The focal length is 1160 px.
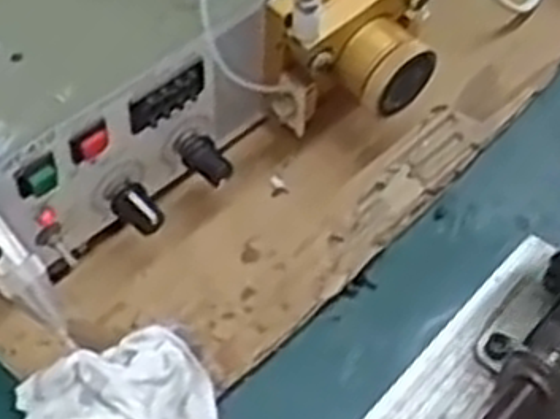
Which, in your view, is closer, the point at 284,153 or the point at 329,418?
the point at 329,418

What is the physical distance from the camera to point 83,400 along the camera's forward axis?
40.6 cm

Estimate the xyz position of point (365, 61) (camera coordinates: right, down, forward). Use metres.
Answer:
(0.032, -0.055, 0.431)

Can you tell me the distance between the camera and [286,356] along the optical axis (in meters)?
0.422

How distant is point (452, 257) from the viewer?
446 mm

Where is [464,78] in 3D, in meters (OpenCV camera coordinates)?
(0.076, -0.054, 0.478)

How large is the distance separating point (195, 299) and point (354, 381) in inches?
2.58

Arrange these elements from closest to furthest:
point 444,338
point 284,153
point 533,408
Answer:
1. point 533,408
2. point 444,338
3. point 284,153

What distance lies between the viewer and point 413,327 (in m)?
0.433

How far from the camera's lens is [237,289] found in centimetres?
43.2

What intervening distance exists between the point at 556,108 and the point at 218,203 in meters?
0.145

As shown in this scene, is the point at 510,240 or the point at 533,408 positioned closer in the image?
the point at 533,408

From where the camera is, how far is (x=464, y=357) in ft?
1.344

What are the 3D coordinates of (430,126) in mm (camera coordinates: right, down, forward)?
(61, -34, 470)

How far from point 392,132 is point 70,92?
140 mm

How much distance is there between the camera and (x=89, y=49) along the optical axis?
39.2 cm

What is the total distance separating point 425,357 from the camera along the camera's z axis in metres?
0.413

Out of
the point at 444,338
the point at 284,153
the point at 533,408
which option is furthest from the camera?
the point at 284,153

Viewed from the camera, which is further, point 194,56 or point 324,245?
point 324,245

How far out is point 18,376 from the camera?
0.420 m

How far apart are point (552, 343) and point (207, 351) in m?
0.123

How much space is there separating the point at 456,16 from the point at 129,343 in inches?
7.71

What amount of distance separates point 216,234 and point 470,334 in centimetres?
10.3
